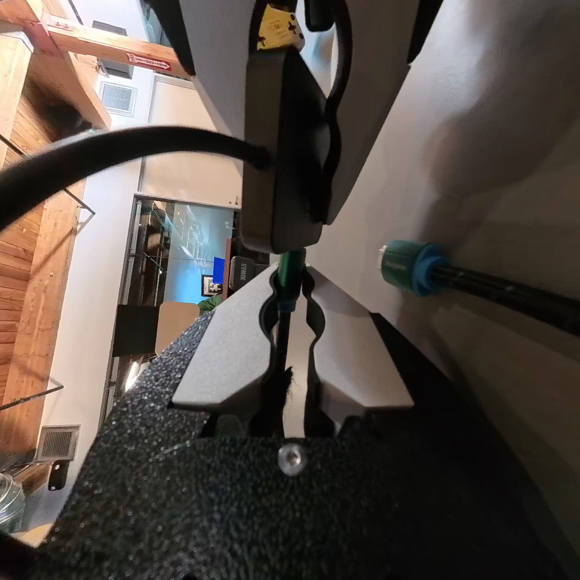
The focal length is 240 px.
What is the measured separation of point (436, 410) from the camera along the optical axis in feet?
0.205

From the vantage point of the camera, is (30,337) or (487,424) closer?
(487,424)

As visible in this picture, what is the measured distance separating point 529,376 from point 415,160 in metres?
0.094

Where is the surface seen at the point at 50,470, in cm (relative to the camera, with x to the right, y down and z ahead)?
(-291.0, 220.0, 296.2)

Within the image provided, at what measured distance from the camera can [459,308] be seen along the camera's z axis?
0.272 ft

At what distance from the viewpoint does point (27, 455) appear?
2927mm

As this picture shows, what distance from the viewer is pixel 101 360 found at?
3315 millimetres

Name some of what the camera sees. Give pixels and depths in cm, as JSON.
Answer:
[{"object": "dark grey switch", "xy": [282, 157], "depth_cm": 7.7}, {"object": "green HDMI plug", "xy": [291, 273], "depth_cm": 11.6}]

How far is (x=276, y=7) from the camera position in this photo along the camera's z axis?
28.8cm

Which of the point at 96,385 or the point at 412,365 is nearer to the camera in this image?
the point at 412,365

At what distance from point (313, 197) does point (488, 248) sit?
66 mm

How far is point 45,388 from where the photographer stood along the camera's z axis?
3.085m

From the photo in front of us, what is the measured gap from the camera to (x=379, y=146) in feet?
0.464

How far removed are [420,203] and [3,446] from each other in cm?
479.2

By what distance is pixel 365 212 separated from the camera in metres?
0.151

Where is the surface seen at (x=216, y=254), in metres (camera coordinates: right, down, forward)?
(-1.186, -0.570, 3.940)

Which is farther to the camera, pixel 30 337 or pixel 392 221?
pixel 30 337

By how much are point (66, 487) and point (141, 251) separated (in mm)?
3128
